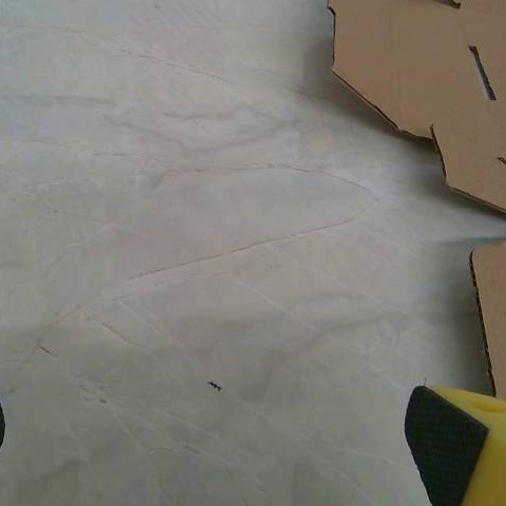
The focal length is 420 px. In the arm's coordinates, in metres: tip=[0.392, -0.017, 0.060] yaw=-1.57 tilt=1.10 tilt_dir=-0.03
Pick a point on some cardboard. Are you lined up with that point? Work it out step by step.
Cardboard: pixel (450, 69)
Spot straight below the gripper: (193, 450)
Offset right in the picture ≈ 0.157 m
Offset up in the picture ≈ 0.217 m
Picture right, in the arm's axes = (cos(yaw), sin(yaw)) = (cos(-1.57), sin(-1.57)) = (0.001, -1.000)
Picture up, in the arm's axes = (-sin(yaw), cos(yaw)) = (1.000, 0.001)
Move = offset right × picture right + offset up × picture up = 0.157 × (0.001, -1.000) + 0.217 × (1.000, 0.001) = (0.217, -0.157) m
New position = tip + move = (0.392, -0.017) + (0.217, -0.157) = (0.609, -0.174) m
Distance to move = √(0.217² + (-0.157)²) = 0.268 m
Lined up (within 0.02 m)? 0.268 ≥ 0.02, so no
